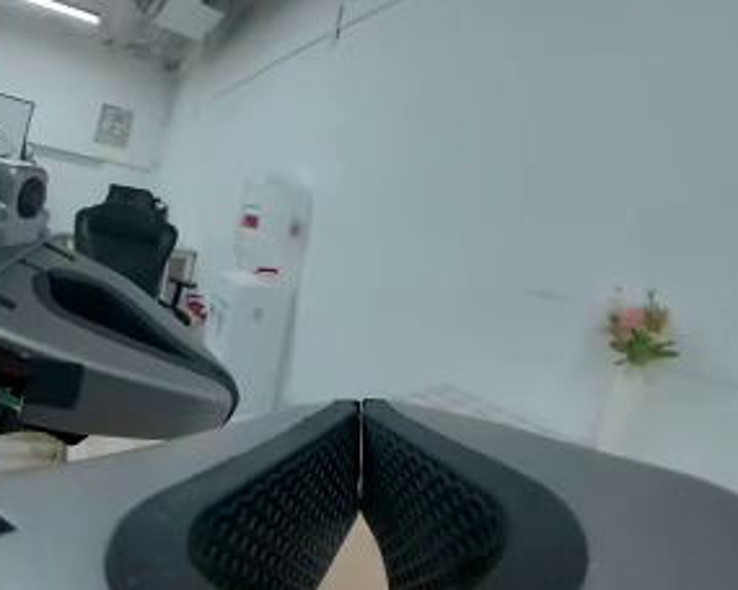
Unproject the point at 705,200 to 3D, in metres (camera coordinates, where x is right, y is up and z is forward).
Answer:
(0.679, 0.155, 0.622)

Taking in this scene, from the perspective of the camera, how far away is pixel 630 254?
748 millimetres

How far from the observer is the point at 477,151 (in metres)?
1.04

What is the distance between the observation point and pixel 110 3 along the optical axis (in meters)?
3.07

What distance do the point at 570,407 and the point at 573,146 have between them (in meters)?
0.62

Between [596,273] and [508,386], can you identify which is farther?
[508,386]

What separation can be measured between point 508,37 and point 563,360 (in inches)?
36.03

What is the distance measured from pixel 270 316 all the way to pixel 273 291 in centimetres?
11.3

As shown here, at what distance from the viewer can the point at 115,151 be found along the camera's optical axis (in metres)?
4.22

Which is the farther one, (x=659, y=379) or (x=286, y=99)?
(x=286, y=99)

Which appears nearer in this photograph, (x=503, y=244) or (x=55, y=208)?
(x=503, y=244)

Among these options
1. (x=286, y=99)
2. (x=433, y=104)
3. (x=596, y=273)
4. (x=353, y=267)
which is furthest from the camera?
(x=286, y=99)

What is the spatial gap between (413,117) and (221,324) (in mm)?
1166

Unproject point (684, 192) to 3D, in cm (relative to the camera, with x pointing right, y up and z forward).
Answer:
(65.2, 17.8, 65.1)

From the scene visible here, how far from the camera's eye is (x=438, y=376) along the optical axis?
44.67 inches

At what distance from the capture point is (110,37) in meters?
3.61

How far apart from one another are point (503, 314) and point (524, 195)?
1.025ft

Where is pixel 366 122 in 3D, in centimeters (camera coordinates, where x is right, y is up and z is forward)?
(-1.2, 67.1, 142.5)

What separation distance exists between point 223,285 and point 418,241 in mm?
920

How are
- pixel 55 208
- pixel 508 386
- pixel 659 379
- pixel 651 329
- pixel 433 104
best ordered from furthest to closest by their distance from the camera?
pixel 55 208 > pixel 433 104 > pixel 508 386 > pixel 659 379 > pixel 651 329

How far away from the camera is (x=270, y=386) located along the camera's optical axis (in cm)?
173.8

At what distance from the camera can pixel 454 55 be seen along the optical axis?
1.10m

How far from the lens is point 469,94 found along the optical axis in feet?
3.48
